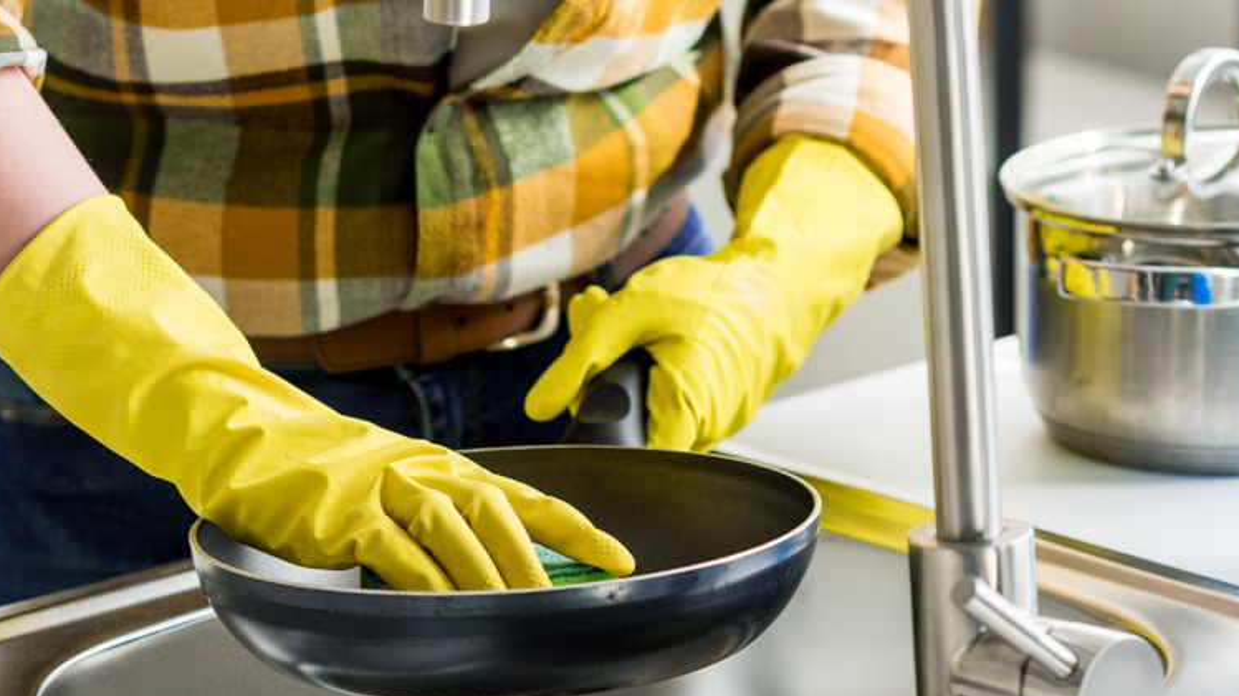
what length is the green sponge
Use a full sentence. The actual length of the green sponge is close to 101 mm.
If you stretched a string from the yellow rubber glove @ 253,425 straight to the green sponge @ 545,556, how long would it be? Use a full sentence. Measured in 3D, the distance from the yellow rubber glove @ 253,425 to the green sponge @ 545,556 is 133 mm.
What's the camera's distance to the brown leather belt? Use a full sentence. The depth of the brown leather belt is 1364 mm.
